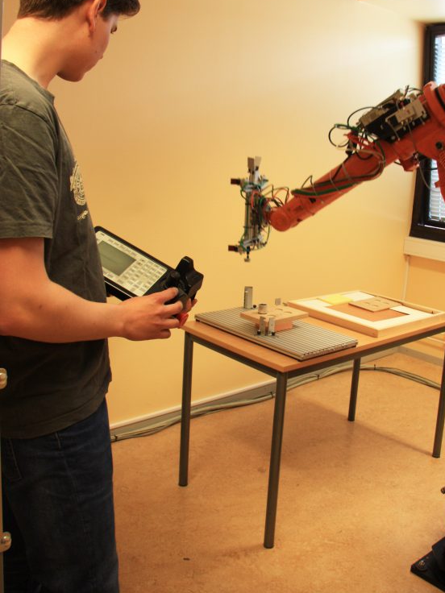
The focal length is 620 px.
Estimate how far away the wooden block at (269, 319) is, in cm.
256.1
